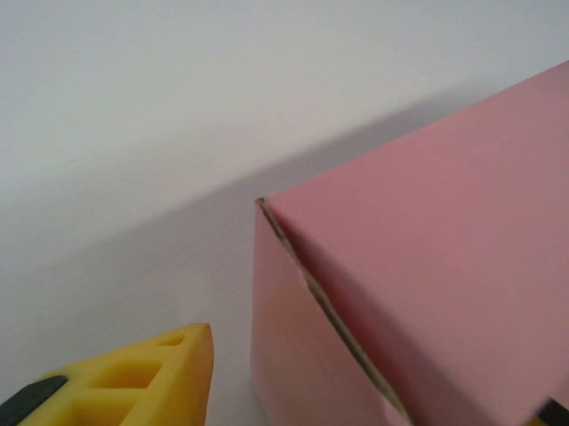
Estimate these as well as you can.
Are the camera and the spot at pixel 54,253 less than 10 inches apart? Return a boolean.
True
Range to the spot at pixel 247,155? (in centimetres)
That's 19.1 centimetres.
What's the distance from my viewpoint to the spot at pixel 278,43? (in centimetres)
Roughly 25.1 centimetres.
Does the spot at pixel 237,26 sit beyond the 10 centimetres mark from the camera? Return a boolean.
True
